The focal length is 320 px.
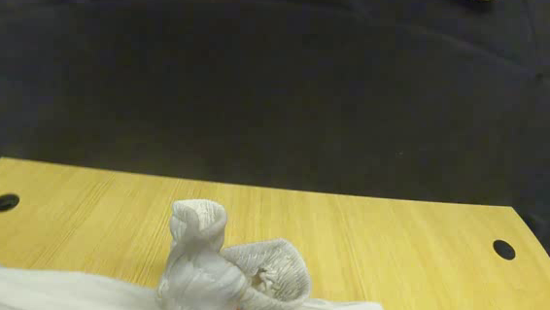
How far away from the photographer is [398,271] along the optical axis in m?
0.354

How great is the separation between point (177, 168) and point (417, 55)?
43.7 cm

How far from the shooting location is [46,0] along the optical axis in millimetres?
322

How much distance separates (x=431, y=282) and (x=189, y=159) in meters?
0.430

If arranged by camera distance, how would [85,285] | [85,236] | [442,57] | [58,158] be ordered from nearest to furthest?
[85,285] < [85,236] < [442,57] < [58,158]

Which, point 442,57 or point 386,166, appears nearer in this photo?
point 442,57

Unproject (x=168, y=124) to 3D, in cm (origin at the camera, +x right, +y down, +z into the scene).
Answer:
(-16.7, -5.6, 47.0)

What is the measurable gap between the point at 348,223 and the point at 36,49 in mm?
583

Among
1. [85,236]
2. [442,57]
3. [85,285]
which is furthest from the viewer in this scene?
[442,57]

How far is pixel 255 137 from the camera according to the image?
488 mm

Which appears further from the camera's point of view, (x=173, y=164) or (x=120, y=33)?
(x=173, y=164)

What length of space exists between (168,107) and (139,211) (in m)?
0.185

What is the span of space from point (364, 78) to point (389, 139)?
0.127 m

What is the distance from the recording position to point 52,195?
39.1 centimetres

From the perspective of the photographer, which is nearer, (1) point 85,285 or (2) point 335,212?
(1) point 85,285

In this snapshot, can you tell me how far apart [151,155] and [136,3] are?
285 mm

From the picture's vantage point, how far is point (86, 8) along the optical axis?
1.127ft

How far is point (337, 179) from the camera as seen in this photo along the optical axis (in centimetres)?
53.4

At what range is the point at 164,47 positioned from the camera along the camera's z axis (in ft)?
1.287

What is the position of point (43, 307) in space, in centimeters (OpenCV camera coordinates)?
(-17.9, 14.2, 17.0)

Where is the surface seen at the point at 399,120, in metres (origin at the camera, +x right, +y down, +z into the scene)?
(0.200, -0.063, 0.463)

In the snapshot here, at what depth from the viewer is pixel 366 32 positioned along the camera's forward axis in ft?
1.238

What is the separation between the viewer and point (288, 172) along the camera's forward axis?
52.4cm
